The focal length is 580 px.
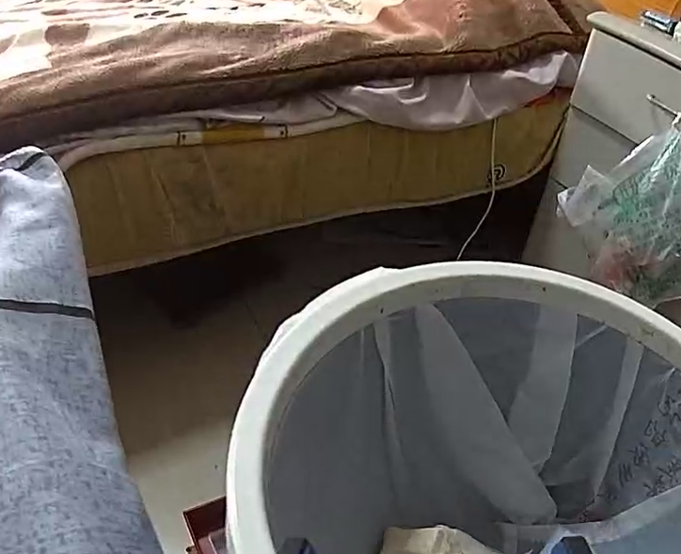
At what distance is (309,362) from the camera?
0.227 meters

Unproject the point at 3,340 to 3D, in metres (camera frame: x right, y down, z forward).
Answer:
(-0.143, 0.018, 0.215)

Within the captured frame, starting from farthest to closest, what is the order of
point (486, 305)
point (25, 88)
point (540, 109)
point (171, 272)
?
point (171, 272) > point (540, 109) > point (25, 88) > point (486, 305)

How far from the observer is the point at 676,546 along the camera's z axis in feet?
0.781

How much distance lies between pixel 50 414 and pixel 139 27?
855mm

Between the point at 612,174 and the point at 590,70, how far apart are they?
0.182 m

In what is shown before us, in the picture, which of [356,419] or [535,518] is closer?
[356,419]

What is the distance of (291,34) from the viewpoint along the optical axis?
80.2 centimetres

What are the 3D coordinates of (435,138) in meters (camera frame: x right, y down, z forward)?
(0.131, -0.203, 0.821)

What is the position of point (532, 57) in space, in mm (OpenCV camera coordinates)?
(290, -367, 859)

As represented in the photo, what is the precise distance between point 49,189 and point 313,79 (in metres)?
0.476

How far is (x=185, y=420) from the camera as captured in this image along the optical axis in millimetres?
821

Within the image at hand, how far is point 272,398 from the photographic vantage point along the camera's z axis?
0.671ft

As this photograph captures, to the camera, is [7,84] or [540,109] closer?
[7,84]

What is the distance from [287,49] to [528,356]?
23.67 inches

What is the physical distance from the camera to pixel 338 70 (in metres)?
0.744

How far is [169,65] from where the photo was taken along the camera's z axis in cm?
69.9

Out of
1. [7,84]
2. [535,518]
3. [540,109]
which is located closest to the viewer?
[535,518]

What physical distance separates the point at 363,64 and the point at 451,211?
402 millimetres

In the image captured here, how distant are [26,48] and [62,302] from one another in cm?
81.0

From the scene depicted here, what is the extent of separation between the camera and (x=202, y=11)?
40.78 inches

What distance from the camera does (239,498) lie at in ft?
0.559

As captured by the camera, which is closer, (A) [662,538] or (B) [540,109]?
(A) [662,538]
